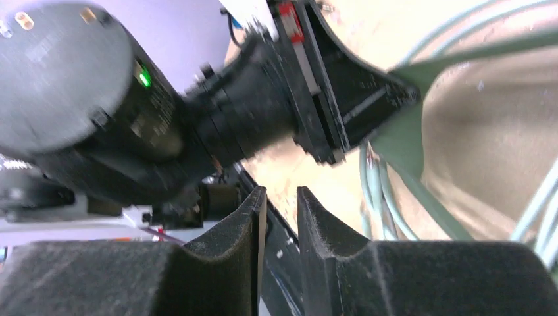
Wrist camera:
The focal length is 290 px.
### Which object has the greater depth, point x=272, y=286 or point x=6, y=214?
point x=272, y=286

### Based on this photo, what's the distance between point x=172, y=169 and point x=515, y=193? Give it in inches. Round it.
9

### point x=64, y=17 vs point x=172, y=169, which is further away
point x=172, y=169

